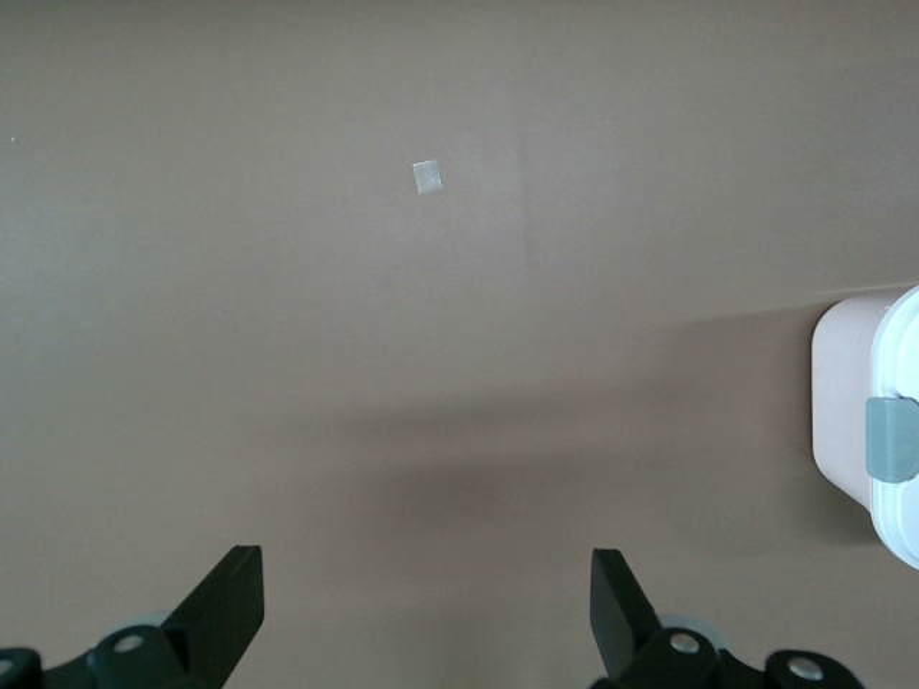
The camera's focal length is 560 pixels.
Work out how far left or right the grey clip is from the claw. (Unit: m) Roughly 0.335 m right for the grey clip.
Give the along-axis distance from the fingertip plane to the grey clip. (Unit: m) Approx. 0.255 m.
